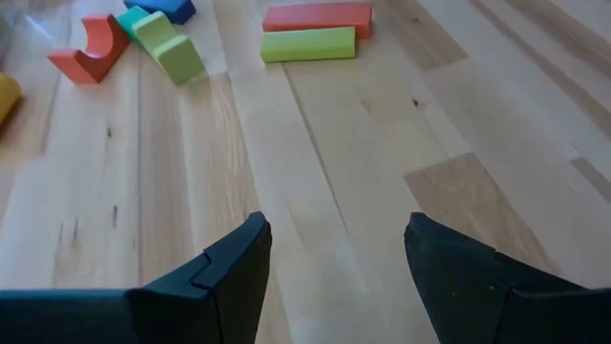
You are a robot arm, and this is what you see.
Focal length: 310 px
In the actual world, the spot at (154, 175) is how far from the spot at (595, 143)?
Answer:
276 mm
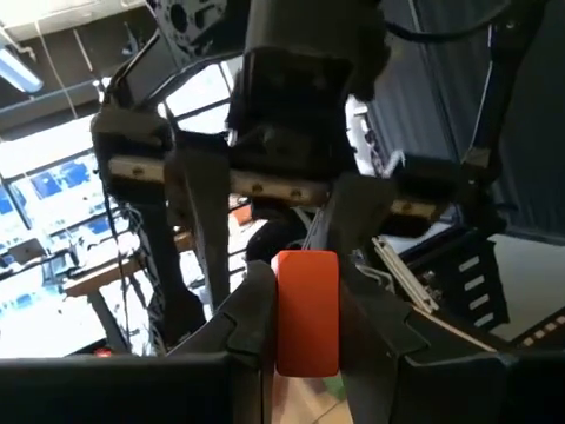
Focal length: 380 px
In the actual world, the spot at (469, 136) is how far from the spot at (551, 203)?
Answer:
567 mm
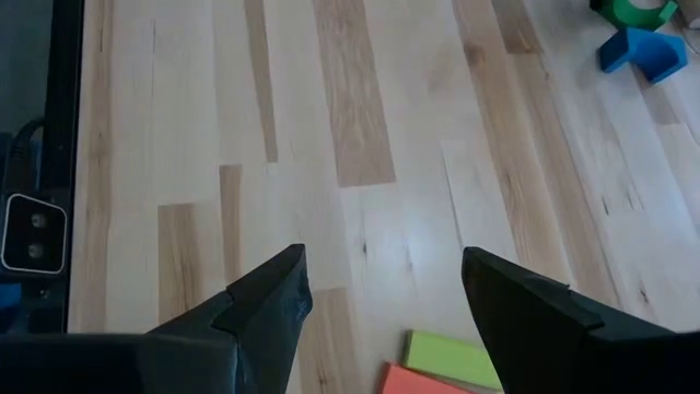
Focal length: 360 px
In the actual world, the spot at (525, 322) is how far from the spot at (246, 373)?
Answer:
56 mm
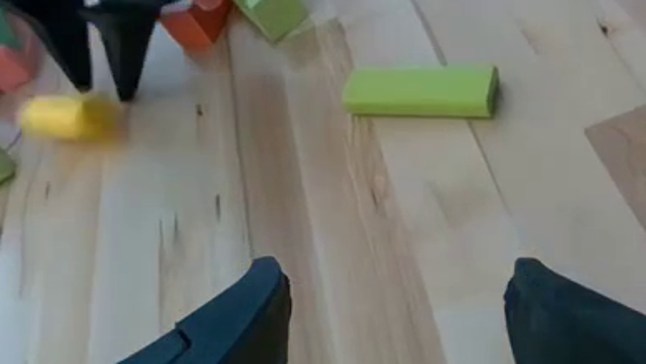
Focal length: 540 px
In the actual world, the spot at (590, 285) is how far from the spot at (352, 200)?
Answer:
111 mm
